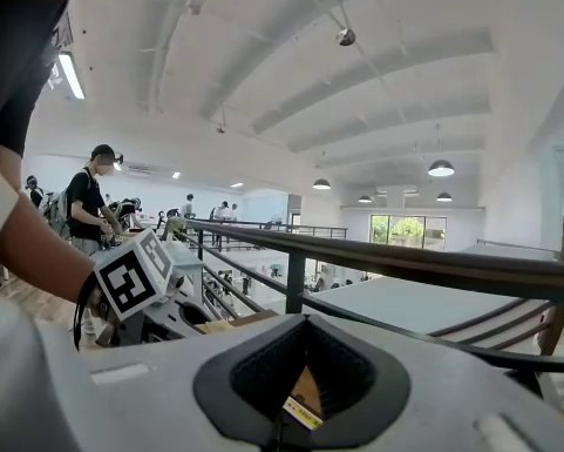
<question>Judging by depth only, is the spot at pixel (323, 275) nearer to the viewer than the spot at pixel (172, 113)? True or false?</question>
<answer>false</answer>
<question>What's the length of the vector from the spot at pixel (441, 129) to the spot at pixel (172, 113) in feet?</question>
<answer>About 20.9 ft.</answer>
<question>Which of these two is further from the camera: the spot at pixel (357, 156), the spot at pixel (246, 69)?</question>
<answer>The spot at pixel (357, 156), it's more distant.</answer>
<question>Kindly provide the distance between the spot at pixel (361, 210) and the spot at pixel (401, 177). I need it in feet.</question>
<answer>About 5.7 ft apart.</answer>
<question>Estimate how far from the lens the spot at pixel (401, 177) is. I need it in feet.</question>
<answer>That's 15.9 ft.</answer>
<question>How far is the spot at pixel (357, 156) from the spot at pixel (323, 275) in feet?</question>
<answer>About 17.6 ft apart.</answer>
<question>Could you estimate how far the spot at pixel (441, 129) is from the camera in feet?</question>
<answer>9.0 ft.</answer>
